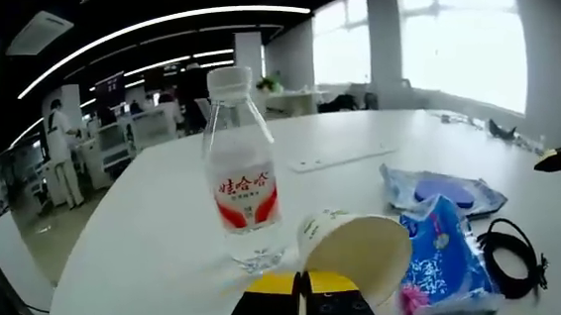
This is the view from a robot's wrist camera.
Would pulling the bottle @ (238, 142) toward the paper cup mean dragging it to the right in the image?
Yes.

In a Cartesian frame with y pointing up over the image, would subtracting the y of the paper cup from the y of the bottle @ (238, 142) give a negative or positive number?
Positive.

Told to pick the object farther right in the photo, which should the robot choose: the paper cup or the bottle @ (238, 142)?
The paper cup.

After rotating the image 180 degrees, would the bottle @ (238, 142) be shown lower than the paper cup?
Yes.

